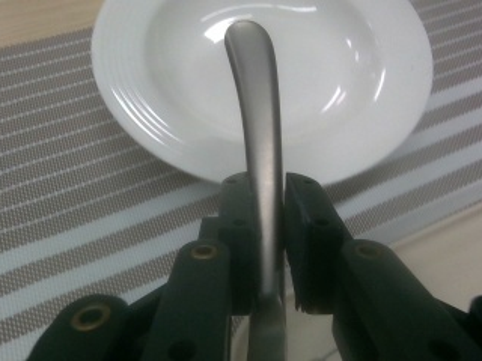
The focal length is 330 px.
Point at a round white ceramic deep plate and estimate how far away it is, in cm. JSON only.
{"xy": [353, 50], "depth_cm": 22.4}
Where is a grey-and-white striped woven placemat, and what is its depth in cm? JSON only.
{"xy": [73, 214], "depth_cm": 18.3}
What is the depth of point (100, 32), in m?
0.20
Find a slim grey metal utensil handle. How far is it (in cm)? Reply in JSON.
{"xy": [249, 42], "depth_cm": 11.2}
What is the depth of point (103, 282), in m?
0.17
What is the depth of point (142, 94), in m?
0.19
